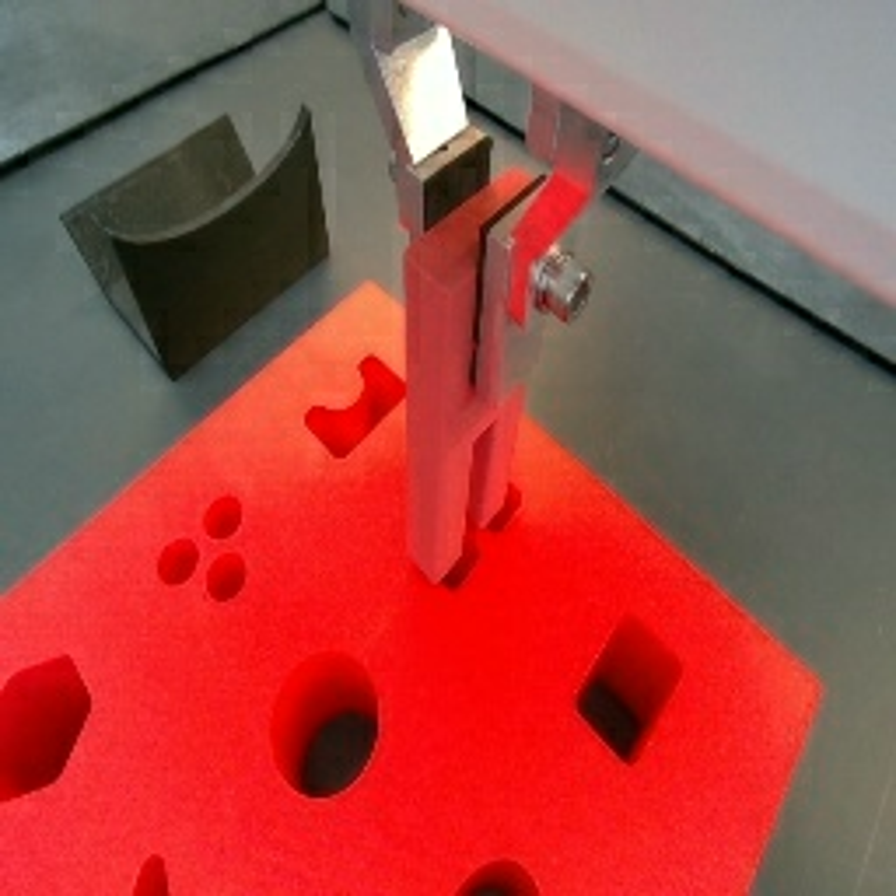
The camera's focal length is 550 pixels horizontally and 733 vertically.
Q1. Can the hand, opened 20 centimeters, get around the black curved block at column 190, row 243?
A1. yes

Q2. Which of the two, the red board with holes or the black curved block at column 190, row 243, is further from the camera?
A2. the black curved block

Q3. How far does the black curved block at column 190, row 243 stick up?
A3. roughly 6.9 centimeters

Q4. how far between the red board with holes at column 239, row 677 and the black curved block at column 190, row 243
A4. roughly 18.2 centimeters

